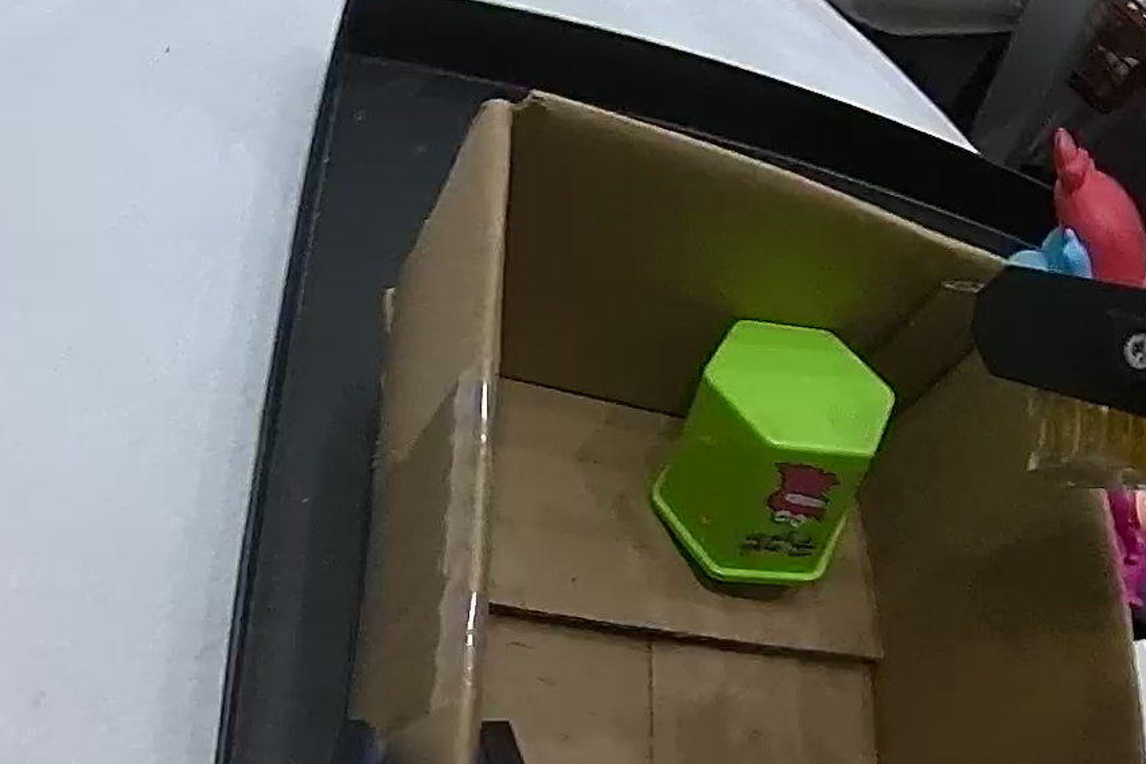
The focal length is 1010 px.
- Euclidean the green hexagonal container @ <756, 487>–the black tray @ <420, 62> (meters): 0.207
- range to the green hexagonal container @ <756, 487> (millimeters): 233
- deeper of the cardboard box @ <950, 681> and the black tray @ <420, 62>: black tray
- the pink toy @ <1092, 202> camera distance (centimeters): 13.4
